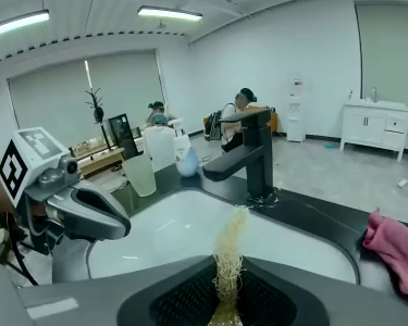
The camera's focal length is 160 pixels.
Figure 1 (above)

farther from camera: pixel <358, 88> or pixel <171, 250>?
pixel <358, 88>
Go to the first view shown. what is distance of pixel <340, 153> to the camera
205.4 cm
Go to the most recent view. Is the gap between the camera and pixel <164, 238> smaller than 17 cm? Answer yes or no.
no
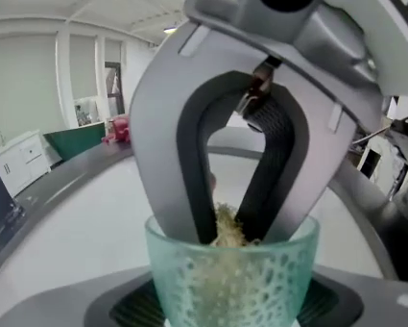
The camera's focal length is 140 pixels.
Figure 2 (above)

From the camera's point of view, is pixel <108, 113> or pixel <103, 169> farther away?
pixel <108, 113>
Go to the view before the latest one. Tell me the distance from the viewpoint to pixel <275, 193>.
32.9 cm
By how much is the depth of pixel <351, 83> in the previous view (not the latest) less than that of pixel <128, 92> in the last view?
221.4 cm
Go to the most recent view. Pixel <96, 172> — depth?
18.1 cm
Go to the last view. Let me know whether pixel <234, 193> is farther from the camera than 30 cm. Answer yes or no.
no
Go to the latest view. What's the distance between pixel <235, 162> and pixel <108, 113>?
445.2 cm
